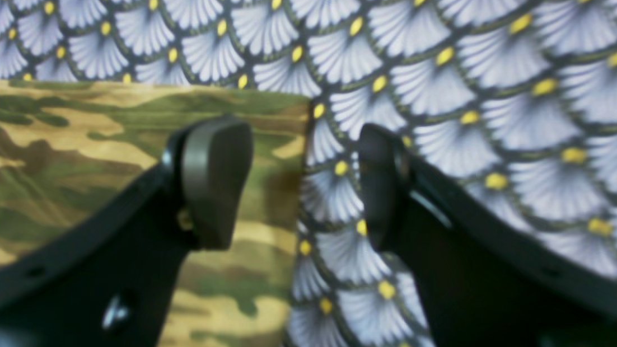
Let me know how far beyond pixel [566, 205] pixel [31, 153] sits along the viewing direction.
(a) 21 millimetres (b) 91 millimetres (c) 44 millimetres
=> (c)
